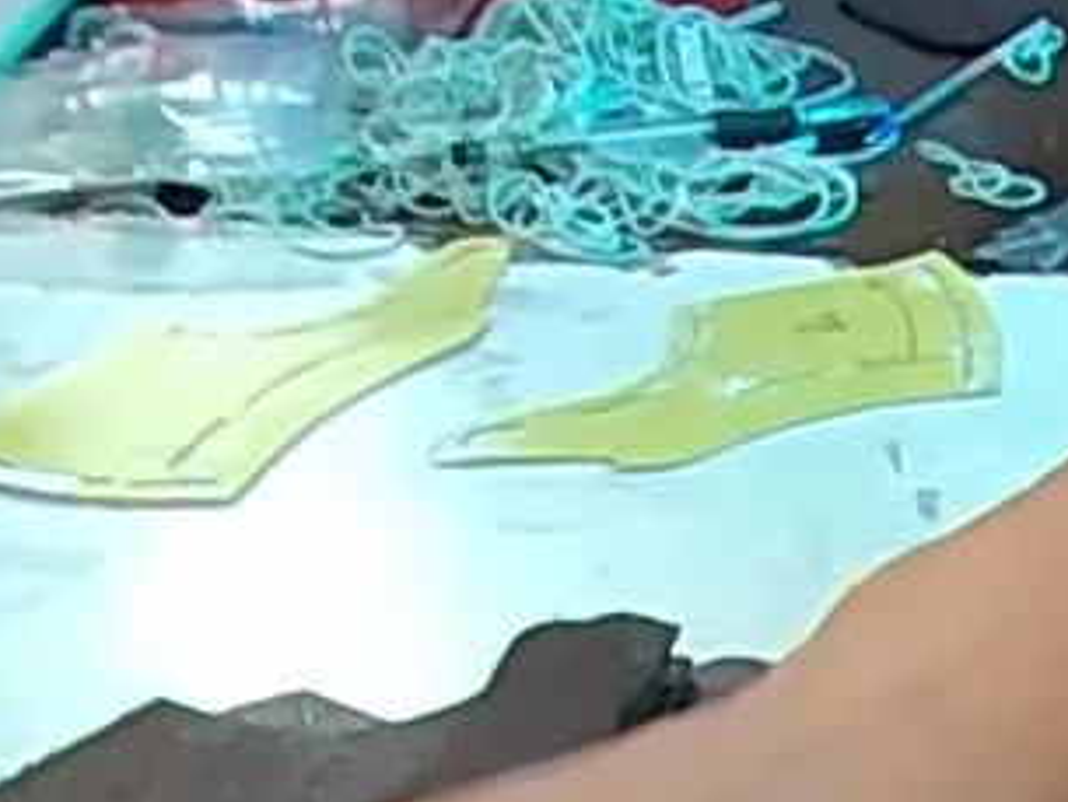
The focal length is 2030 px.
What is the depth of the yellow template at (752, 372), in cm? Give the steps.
Edges: (433, 454), (997, 323)
Real span ≈ 14.2 cm
Apparent span = √((997 - 433)² + (454 - 323)²) = 579 px
Distance from the camera = focal length × real span / apparent span = 2030 × 14.2 / 579 = 49.8 cm
